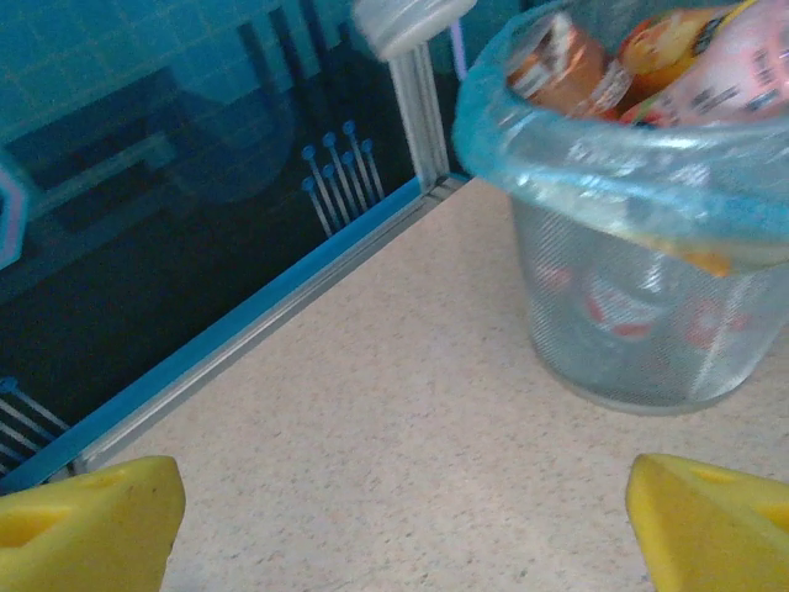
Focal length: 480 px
> Lateral offset direction of the bin near x=654, y=336 relative to the TCP: left or right? Answer in a sentence.
With respect to the fingers, the bin near x=654, y=336 is located on the right.
> How much further along its pointing direction must the tool tip go to reach the level of the bin near x=654, y=336? Answer in a sentence.
The gripper's remaining advance to be level with the bin near x=654, y=336 is 23.3 centimeters.
